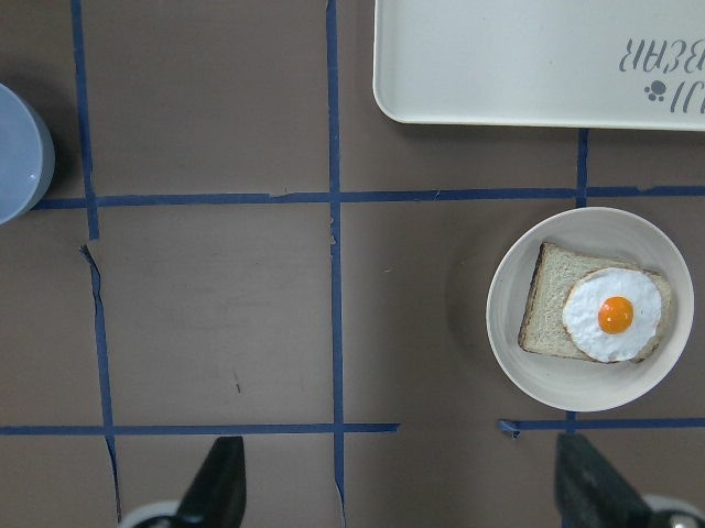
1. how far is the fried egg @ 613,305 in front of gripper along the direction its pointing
The along-axis distance from the fingertips to the fried egg @ 613,305 works out to 322 millimeters.
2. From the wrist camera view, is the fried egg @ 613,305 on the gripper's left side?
No
